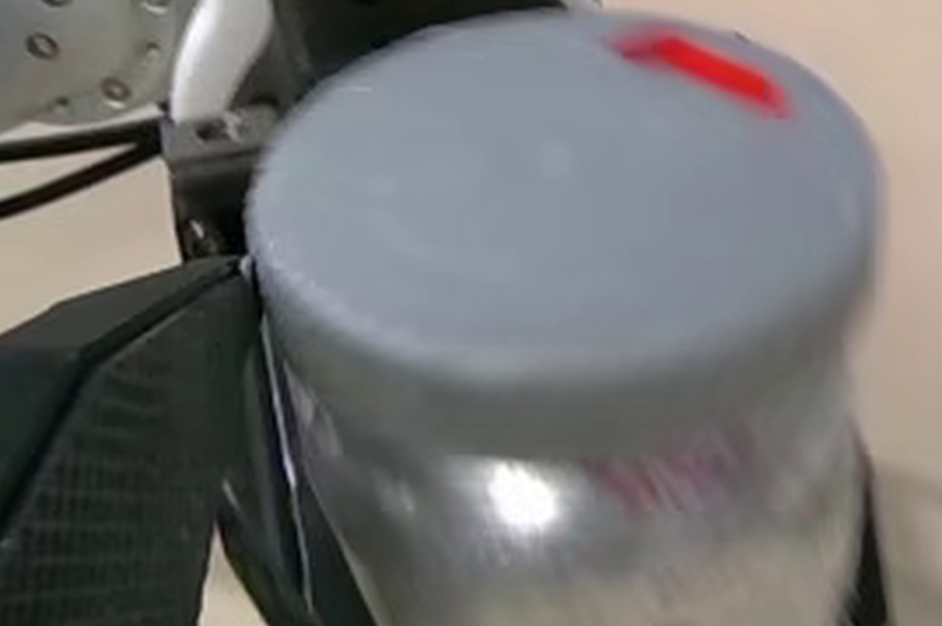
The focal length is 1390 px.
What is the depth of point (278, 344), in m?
0.106
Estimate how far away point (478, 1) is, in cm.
18.0
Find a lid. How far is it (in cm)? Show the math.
Location: (555, 229)
Edge pixels: (249, 213), (872, 249)
Size in the image = sqrt((872 - 249)^2 + (249 - 213)^2) = 624 px
Actual size: about 4.6 cm
Distance = focal length * actual size / size in the image = 1390 * 4.6 / 624 = 10.2 cm
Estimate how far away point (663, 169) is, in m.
0.104
